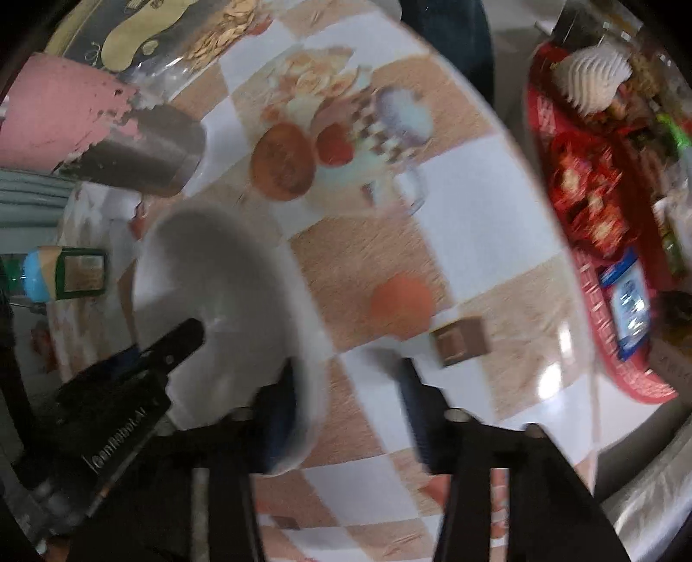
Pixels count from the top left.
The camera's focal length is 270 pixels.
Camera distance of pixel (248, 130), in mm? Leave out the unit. 122
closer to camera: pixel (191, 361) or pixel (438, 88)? pixel (438, 88)
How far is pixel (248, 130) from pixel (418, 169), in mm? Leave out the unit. 96
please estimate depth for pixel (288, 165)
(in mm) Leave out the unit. 117
